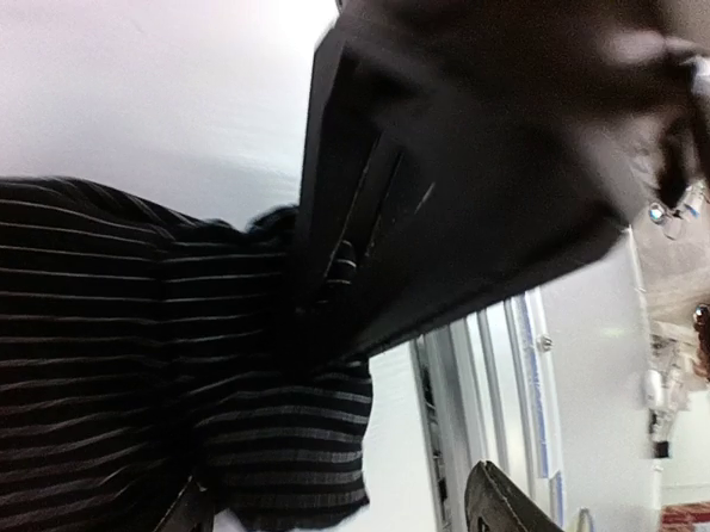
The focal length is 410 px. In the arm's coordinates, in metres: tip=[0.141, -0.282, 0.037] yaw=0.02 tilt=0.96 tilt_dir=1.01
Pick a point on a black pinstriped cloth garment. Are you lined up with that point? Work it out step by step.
Black pinstriped cloth garment: pixel (125, 370)
Where the gripper would land, going straight down: (339, 489)
Offset right in the picture ≈ -0.048 m
Offset up in the picture ≈ 0.028 m
Picture right, in the arm's axes = (cos(yaw), sin(yaw)) = (cos(0.02), sin(0.02)) = (1.000, 0.020)
Picture up, in the arm's axes = (-sin(yaw), cos(yaw)) = (-0.020, 1.000)
Move = offset right × picture right + offset up × picture up = -0.048 × (1.000, 0.020) + 0.028 × (-0.020, 1.000) = (-0.049, 0.027) m
Goal = tip + move = (0.141, -0.282) + (-0.049, 0.027) = (0.092, -0.255) m
Length of the move = √((-0.049)² + 0.027²) = 0.056 m
Lined up (within 0.02 m)? 0.056 ≥ 0.02, so no
